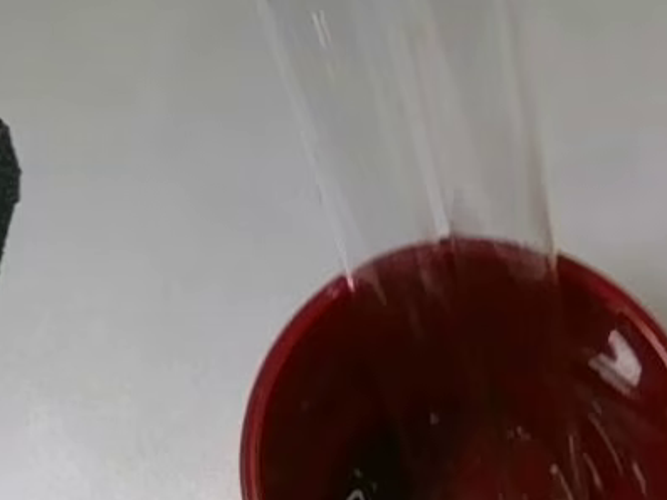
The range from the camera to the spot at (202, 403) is 29.9 centimetres.
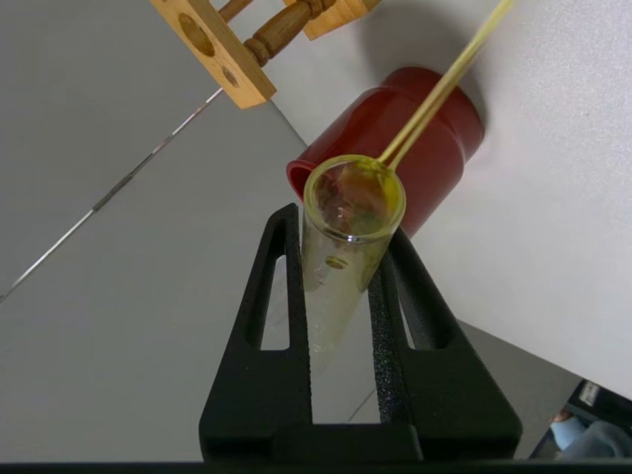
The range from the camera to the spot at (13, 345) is 37.2 centimetres.
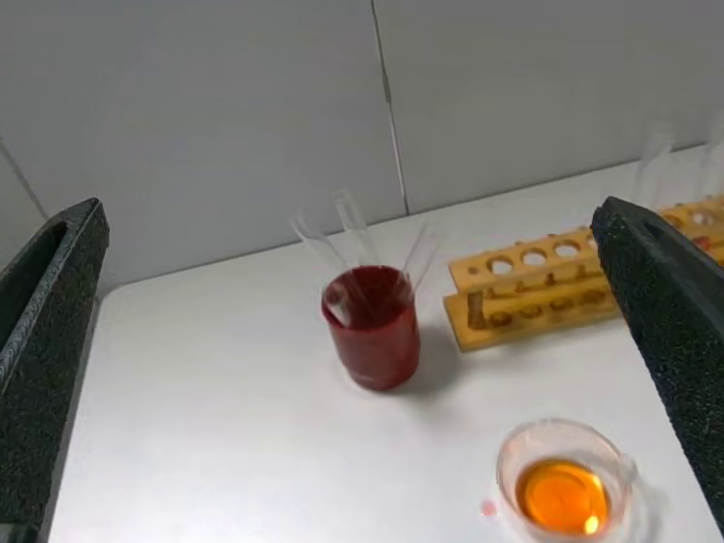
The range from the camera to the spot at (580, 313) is 60.1 centimetres.
